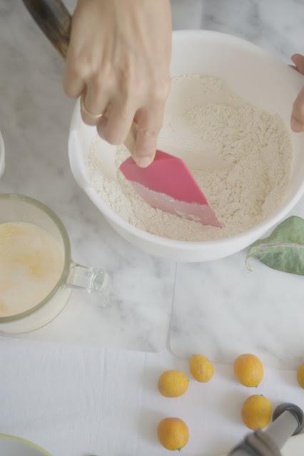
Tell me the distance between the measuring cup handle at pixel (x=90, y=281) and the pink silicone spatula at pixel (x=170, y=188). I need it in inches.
Approx. 4.5 inches.
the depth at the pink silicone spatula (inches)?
Approx. 31.5 inches.
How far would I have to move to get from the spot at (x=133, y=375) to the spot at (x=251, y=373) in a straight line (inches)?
Approx. 4.4 inches.
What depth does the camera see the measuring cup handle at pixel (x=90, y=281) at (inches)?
Approx. 31.3 inches.
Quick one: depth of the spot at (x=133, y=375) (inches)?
Approx. 32.4 inches.
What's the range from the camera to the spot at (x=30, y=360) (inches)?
Approx. 32.4 inches.
